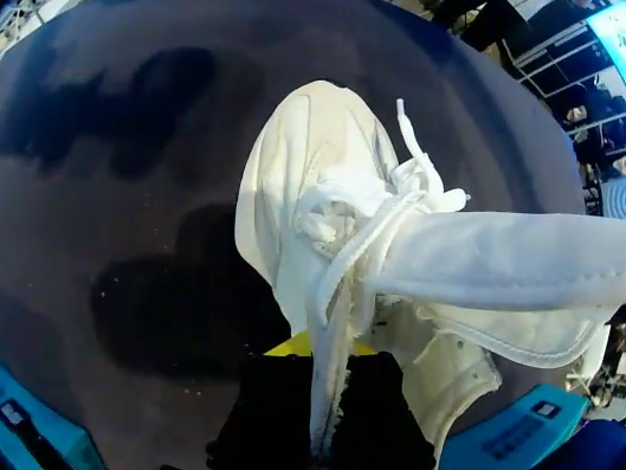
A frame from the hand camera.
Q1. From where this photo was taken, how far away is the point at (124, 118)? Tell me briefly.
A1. It's about 16.9 centimeters away.

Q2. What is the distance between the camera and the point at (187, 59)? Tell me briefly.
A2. Around 18.5 centimeters.

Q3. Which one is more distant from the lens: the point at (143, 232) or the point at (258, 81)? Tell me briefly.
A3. The point at (258, 81) is deeper.

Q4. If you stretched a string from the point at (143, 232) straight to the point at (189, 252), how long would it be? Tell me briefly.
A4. About 4.6 centimeters.

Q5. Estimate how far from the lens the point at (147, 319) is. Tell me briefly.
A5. Roughly 16.7 centimeters from the viewpoint.

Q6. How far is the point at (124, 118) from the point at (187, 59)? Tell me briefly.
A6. 8.6 centimeters

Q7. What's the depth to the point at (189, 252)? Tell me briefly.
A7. I'd say 18.0 centimeters.

